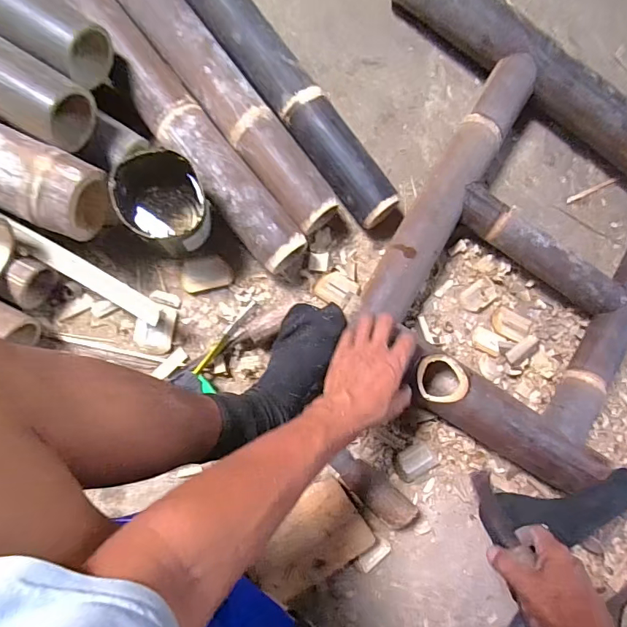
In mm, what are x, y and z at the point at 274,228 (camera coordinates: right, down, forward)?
(-43, -104, 590)

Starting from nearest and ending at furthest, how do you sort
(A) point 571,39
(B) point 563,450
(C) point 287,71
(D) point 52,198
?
(D) point 52,198 → (B) point 563,450 → (C) point 287,71 → (A) point 571,39

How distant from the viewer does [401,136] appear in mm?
712

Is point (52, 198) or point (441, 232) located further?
point (441, 232)

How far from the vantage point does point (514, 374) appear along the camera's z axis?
64.9 centimetres

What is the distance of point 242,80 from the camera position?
2.009ft

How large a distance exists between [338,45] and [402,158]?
194 millimetres

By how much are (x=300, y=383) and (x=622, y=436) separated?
0.561 m

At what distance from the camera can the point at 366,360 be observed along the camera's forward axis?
0.484 meters

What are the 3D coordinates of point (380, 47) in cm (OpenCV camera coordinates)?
(11.3, -40.5, 72.3)

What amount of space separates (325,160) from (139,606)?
1.880ft

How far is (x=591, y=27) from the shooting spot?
0.752 metres

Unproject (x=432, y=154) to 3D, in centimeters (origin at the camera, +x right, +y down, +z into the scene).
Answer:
(19.7, -24.8, 71.2)

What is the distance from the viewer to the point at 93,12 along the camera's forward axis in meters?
0.615

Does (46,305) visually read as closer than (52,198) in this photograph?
No

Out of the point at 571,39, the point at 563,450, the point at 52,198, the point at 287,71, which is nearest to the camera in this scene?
the point at 52,198

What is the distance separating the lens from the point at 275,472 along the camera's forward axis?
1.148 feet

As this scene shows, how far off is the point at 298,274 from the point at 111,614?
1.663 feet

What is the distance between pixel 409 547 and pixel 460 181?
21.35 inches

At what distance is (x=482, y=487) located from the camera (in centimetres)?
51.0

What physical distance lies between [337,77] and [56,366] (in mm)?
600

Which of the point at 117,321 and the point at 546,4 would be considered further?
the point at 546,4

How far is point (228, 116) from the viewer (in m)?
0.611
